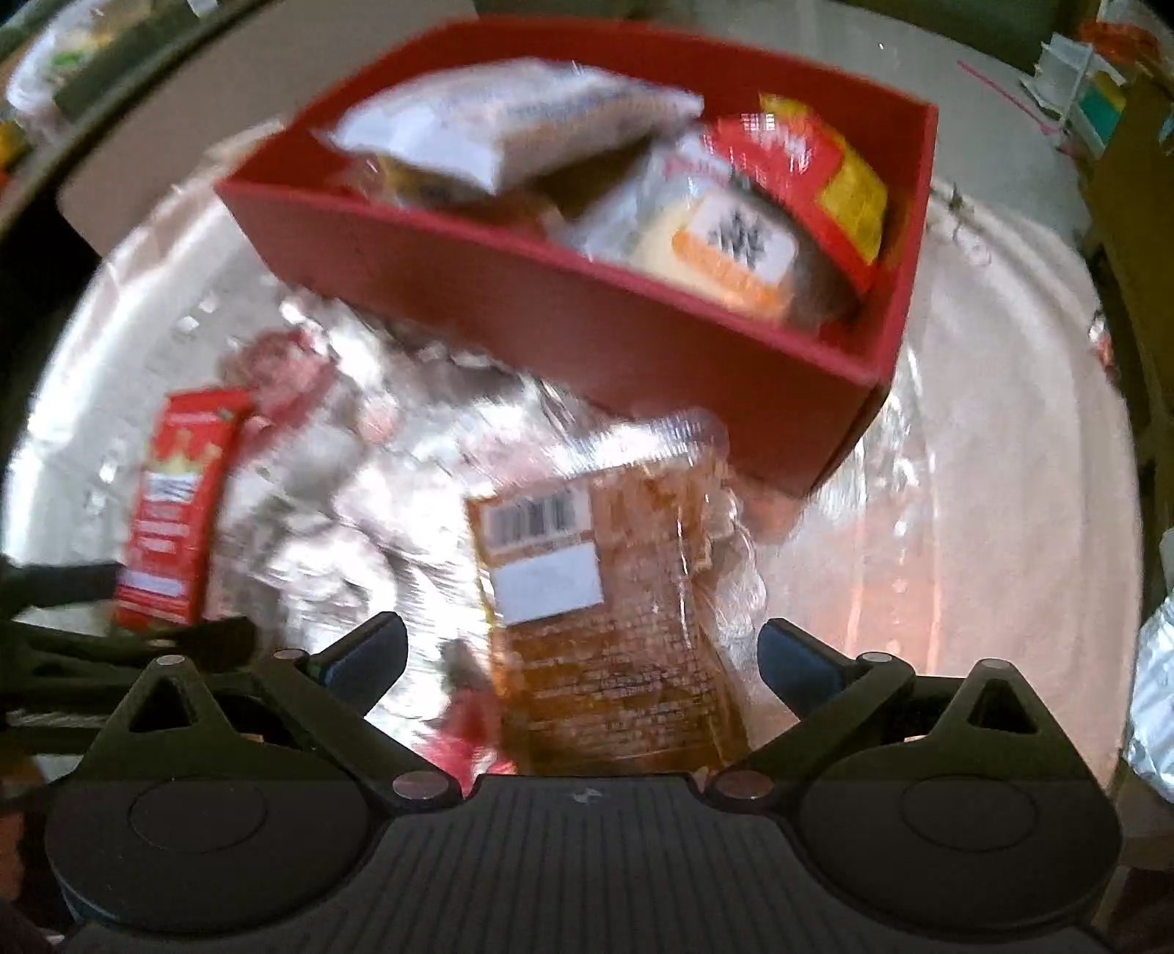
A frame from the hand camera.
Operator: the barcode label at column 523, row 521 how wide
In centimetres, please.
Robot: Measured across, the barcode label at column 523, row 521 comes to 1.5 centimetres.
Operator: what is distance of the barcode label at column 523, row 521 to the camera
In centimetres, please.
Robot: The distance between the lens and the barcode label at column 523, row 521 is 16.4 centimetres.
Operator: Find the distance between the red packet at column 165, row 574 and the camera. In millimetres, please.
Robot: The estimated depth of the red packet at column 165, row 574 from the camera is 181 millimetres.
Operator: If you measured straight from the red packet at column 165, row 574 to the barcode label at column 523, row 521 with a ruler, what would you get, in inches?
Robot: From the red packet at column 165, row 574 to the barcode label at column 523, row 521 it is 6.4 inches.
